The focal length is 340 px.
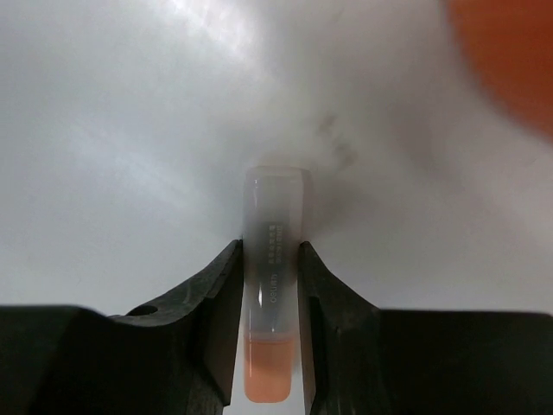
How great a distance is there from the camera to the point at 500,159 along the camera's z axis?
0.433 ft

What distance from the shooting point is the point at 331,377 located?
2.29 inches

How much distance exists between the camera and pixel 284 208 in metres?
0.134

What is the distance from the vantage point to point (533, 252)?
0.492 ft

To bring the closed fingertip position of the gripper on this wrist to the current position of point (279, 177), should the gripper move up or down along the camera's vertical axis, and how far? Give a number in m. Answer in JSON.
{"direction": "up", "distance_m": 0.030}

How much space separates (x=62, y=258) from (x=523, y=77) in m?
0.206

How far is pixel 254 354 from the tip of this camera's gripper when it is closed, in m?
0.050

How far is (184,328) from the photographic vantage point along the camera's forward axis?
0.060m

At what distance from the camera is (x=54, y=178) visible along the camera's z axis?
0.462ft

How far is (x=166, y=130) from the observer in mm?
131

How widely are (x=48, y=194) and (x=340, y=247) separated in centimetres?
12.8

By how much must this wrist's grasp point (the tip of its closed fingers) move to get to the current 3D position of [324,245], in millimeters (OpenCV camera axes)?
(24, -1, 1)

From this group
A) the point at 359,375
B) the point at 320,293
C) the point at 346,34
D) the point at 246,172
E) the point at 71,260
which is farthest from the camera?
the point at 71,260

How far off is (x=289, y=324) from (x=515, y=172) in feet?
0.370

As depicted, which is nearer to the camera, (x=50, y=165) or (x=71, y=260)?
(x=50, y=165)

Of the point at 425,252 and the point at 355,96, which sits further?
the point at 425,252

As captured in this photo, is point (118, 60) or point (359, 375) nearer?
point (359, 375)

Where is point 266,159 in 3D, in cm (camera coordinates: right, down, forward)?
(-0.7, -1.8, 13.5)

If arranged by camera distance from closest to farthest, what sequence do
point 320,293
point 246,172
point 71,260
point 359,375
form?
point 359,375
point 320,293
point 246,172
point 71,260

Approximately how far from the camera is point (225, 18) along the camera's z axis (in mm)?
114

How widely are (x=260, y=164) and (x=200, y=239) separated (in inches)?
1.77

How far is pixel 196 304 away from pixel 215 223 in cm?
7.2

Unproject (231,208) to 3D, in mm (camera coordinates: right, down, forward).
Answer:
(-23, 2, 145)

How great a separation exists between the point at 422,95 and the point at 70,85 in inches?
5.10

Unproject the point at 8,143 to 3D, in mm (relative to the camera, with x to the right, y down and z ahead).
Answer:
(-111, -25, 135)

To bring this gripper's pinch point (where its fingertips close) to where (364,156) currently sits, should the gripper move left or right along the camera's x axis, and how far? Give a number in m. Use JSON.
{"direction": "right", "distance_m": 0.037}

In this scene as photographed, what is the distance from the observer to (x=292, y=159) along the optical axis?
0.441 feet
